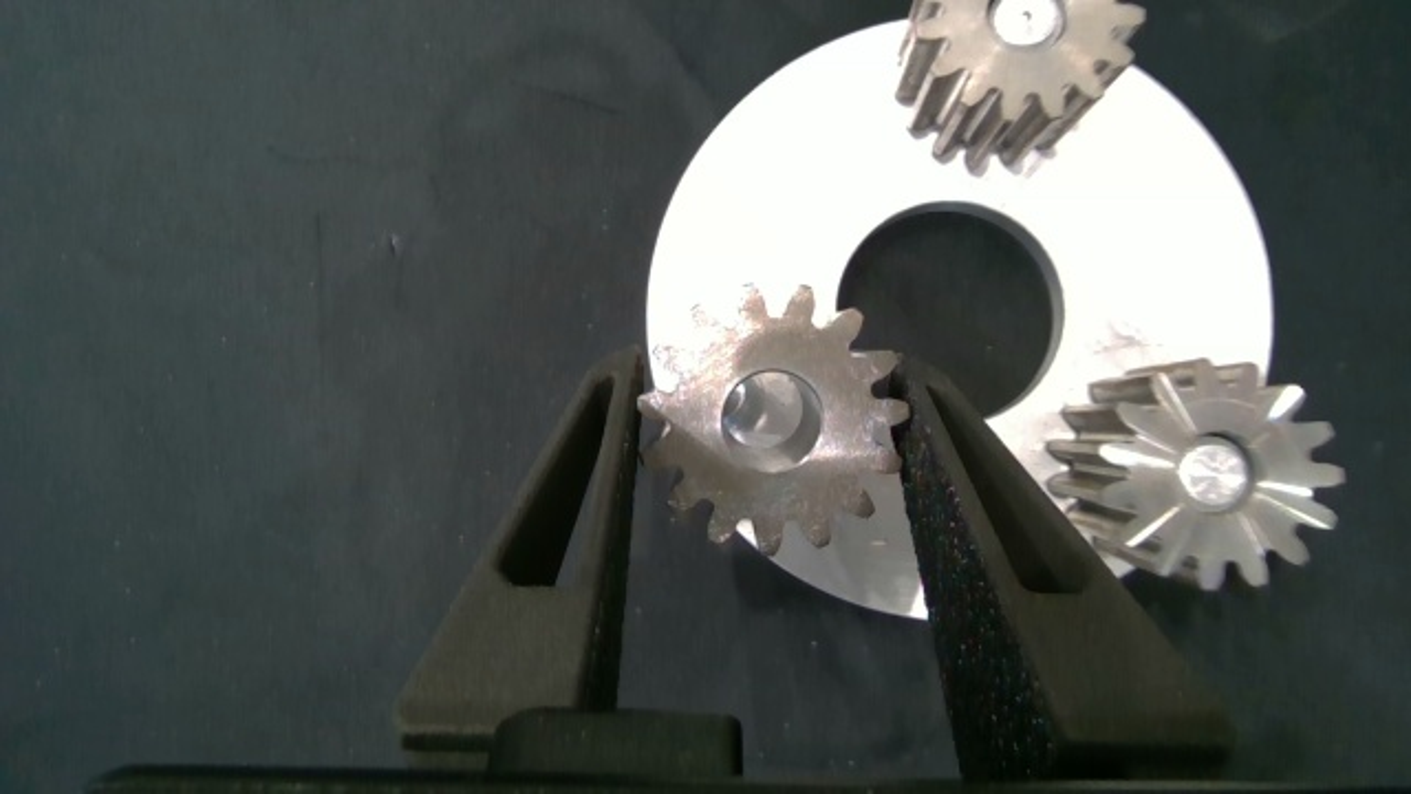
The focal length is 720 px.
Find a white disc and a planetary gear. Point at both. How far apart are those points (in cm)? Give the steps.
White disc: at (1129, 210), depth ~ 16.2 cm
Planetary gear: at (1010, 62), depth ~ 13.3 cm
Difference across the image ~ 4.4 cm
Depth difference = 16.2 - 13.3 = 2.9 cm
Straight-line distance = sqrt(difference across the image**2 + depth difference**2) = sqrt(4.4**2 + 2.9**2) = 5.3 cm
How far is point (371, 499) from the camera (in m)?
0.181
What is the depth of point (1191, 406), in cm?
13.1
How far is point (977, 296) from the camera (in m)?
0.169
